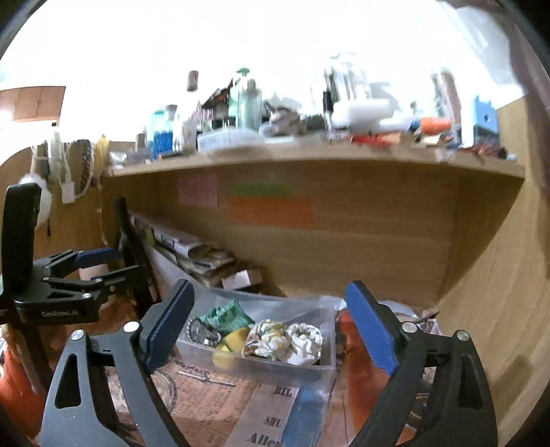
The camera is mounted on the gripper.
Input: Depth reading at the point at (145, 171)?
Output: 30.8 cm
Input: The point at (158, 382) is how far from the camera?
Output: 24.6 cm
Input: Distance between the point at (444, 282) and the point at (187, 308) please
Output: 48.9 cm
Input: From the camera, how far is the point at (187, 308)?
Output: 9.9 cm
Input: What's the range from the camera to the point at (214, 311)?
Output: 35.2 cm
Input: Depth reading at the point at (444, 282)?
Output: 33.4 cm
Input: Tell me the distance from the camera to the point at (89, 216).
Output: 37.9 cm
